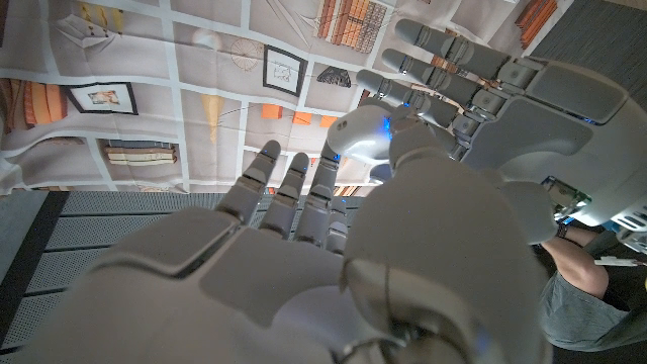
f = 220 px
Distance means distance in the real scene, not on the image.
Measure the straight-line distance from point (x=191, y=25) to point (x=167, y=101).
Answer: 185 mm.
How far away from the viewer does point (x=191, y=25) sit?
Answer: 464 mm.
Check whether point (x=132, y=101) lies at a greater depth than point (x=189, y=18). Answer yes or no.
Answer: Yes.
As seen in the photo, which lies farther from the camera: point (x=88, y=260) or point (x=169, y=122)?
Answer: Point (x=88, y=260).
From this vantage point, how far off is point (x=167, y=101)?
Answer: 556 mm.
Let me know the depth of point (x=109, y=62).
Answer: 455 mm.
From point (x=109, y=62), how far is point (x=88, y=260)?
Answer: 1111 mm.
